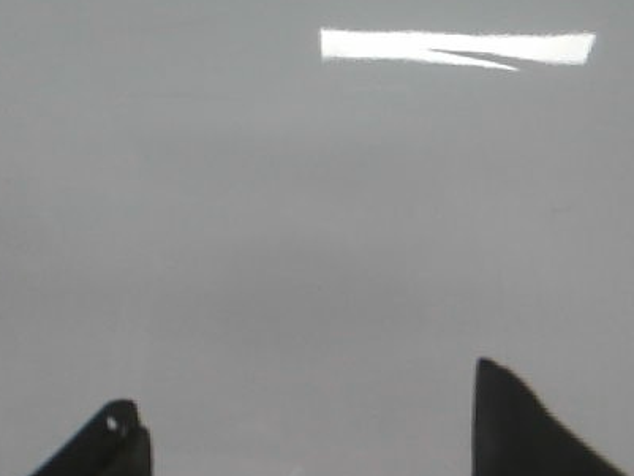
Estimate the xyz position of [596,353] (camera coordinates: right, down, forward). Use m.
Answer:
(0.143, 0.059, 0.402)

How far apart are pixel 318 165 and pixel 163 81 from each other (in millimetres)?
91

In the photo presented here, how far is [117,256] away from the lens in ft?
1.36

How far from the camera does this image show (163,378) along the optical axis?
423 mm

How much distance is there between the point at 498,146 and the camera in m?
0.39

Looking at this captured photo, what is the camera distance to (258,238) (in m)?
0.41

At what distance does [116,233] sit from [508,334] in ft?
0.70

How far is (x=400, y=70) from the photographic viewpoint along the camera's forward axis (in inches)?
15.33

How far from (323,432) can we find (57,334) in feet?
0.51

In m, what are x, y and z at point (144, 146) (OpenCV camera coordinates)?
(-0.090, -0.048, 0.406)

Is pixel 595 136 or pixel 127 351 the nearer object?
pixel 595 136

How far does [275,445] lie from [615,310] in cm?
19.1

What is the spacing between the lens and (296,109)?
1.304ft

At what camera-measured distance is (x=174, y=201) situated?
1.341 feet

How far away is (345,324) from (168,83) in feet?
0.51

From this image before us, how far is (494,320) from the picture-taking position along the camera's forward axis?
1.324ft

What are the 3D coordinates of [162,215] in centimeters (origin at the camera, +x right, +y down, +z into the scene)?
(-8.2, -1.2, 41.0)

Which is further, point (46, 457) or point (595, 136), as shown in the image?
point (46, 457)

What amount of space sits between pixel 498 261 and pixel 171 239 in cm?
17.1

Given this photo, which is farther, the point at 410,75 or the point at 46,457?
the point at 46,457

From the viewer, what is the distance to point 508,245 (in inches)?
15.65
